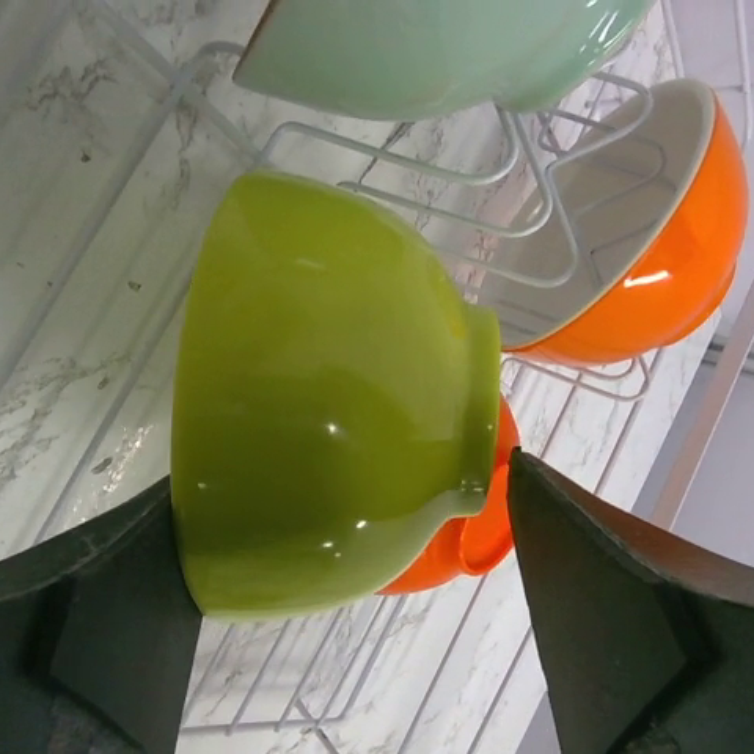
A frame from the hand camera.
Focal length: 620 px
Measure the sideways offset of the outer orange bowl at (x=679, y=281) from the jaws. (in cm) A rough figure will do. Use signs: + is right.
10

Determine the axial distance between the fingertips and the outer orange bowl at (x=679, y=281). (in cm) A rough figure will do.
7

